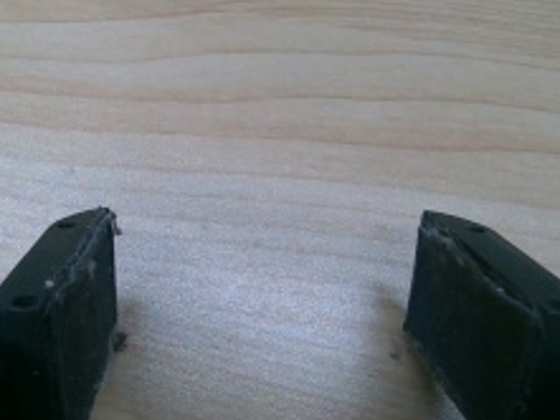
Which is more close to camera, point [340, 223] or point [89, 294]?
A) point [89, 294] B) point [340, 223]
A) point [89, 294]
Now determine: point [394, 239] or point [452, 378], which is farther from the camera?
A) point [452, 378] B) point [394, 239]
B) point [394, 239]
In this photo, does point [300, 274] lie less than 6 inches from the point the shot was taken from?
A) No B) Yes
B) Yes
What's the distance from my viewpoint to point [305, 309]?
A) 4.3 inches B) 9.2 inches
A) 4.3 inches
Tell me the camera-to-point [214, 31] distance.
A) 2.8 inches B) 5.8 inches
B) 5.8 inches
